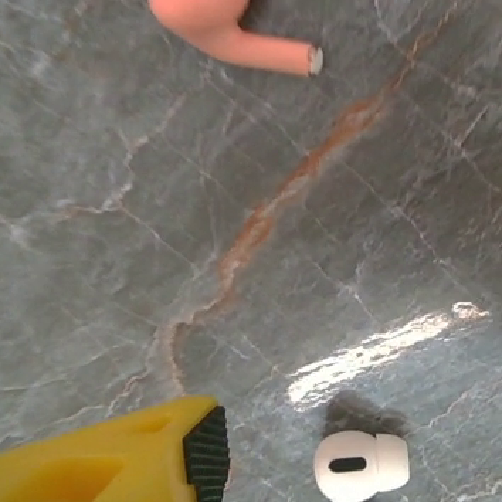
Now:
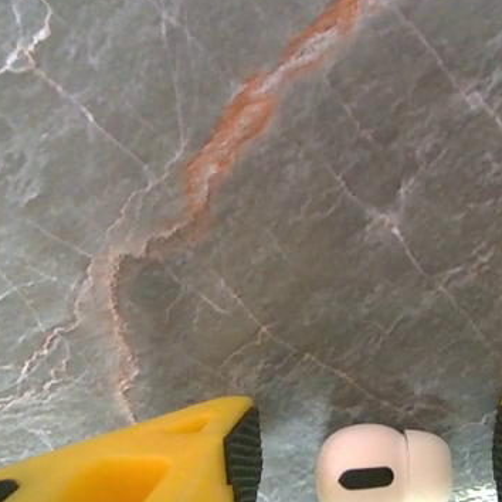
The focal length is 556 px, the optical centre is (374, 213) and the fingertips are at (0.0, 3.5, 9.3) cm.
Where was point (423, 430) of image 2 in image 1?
[389, 433]
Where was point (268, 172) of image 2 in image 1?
[272, 263]
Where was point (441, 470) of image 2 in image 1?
[401, 459]
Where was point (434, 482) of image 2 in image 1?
[396, 469]
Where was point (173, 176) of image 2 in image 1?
[211, 269]
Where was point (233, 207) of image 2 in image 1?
[249, 287]
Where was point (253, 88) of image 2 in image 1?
[258, 212]
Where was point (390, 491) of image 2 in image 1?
[365, 474]
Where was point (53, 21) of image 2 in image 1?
[134, 180]
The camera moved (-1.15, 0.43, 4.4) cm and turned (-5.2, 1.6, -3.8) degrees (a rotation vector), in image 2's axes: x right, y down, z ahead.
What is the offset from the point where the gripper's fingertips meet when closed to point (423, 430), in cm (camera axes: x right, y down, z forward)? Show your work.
In image 1: (389, 433)
Lens distortion: small
Without the rotation = (389, 433) rotated by (5.2, -1.6, 3.8) degrees = (361, 377)
Parallax in x = 361 - 423 = -62 px
Pixels from centre = 361 - 374 = -13 px
Depth = (focal length × move right - pixels from centre × move ahead) / parallax = (556 × (-1.15) - (-13) × 4.4) / (-62) = (-639.4 - (-57.2)) / (-62) = -582.2 / (-62) = 9.4 cm
Right of the camera = (x - centre x) × depth / focal length = (423 - 374) × 9.4 / 556 = 0.8 cm
Down from the camera = (y - centre y) × depth / focal length = (430 - 213) × 9.4 / 556 = 3.7 cm
Offset = (right, down, depth) - fingertips = (0.8, 3.7, 9.4) - (0.0, 3.5, 9.3) = (0.8, 0.2, 0.1) cm
Between the fingers? yes
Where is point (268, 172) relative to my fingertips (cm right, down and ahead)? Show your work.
In image 1: (272, 263)
Lens distortion: small
Without the rotation = (272, 263) rotated by (5.2, -1.6, 3.8) degrees = (255, 205)
Parallax in y = 205 - 172 = 33 px
Pixels from centre = 205 - 213 = -8 px
Depth = (focal length × move down - pixels from centre × move ahead) / parallax = (556 × 0.43 - (-8) × 4.4) / 33 = (239.08 - (-35.2)) / 33 = 274.28 / 33 = 8.3 cm
Right of the camera = (x - centre x) × depth / focal length = (268 - 374) × 8.3 / 556 = -1.6 cm
Down from the camera = (y - centre y) × depth / focal length = (172 - 213) × 8.3 / 556 = -0.6 cm
Offset = (right, down, depth) - fingertips = (-1.6, -0.6, 8.3) - (0.0, 3.5, 9.3) = (-1.6, -4.1, -1.0) cm
Between the fingers? no
